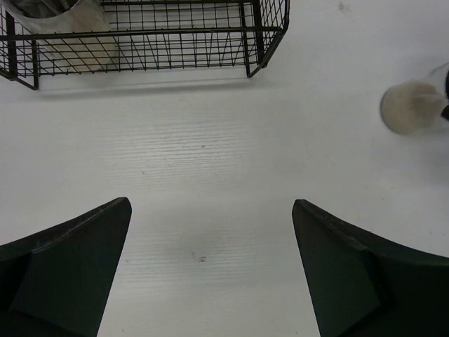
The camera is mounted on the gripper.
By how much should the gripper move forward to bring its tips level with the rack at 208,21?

26.2 centimeters

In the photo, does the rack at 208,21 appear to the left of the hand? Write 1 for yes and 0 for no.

1

